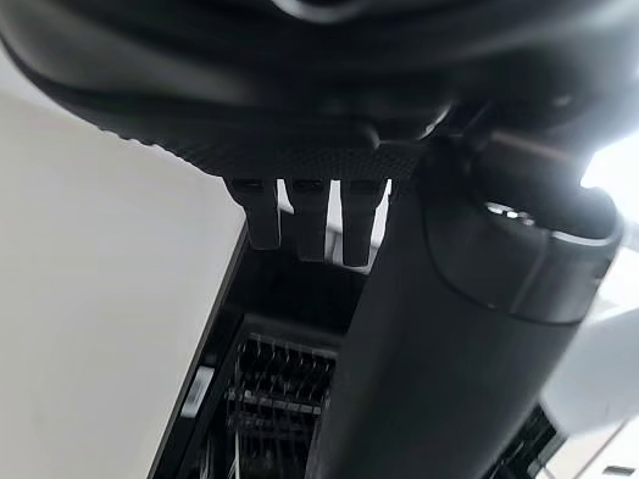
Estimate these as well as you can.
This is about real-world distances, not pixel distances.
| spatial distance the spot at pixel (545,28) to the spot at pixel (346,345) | 6.5 cm |
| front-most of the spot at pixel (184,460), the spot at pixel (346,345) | The spot at pixel (346,345) |
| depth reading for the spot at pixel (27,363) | 33.9 cm |
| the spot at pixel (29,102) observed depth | 25.1 cm |
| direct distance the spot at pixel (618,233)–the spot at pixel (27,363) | 42.7 cm |
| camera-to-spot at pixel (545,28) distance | 4.2 cm |
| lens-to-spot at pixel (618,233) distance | 5.6 cm |
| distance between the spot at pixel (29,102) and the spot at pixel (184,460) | 37.5 cm |
